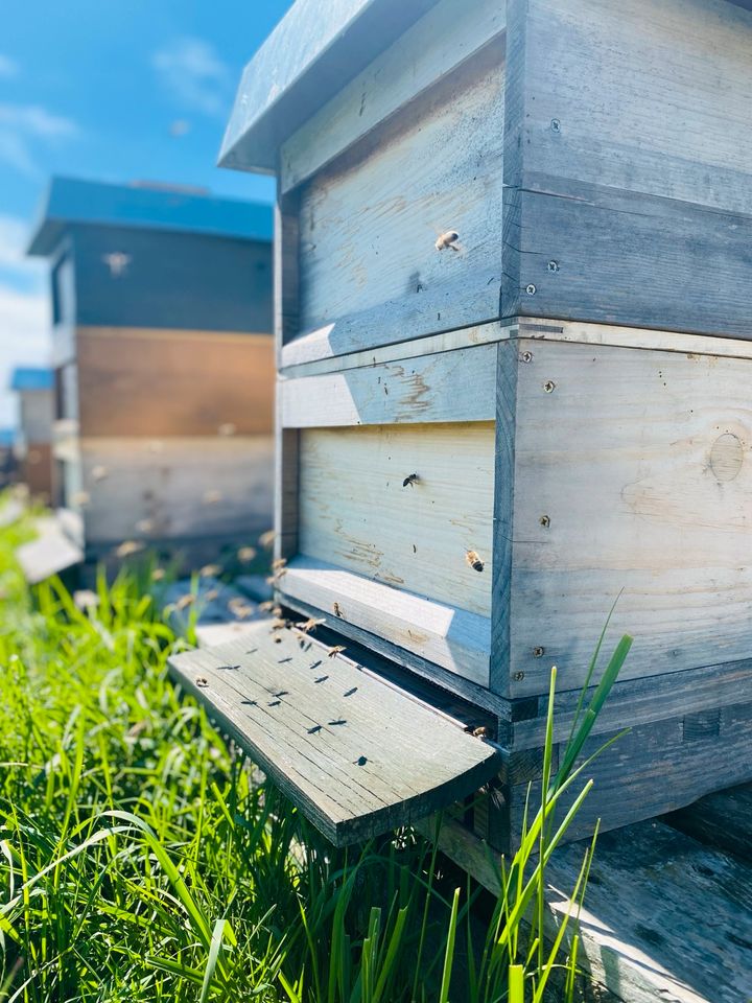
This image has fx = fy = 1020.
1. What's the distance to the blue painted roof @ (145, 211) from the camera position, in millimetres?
1911
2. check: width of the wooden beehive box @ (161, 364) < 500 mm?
yes
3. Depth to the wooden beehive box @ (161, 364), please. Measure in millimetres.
1926
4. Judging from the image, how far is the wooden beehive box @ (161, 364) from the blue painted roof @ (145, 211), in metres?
0.284
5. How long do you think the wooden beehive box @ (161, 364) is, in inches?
27.5
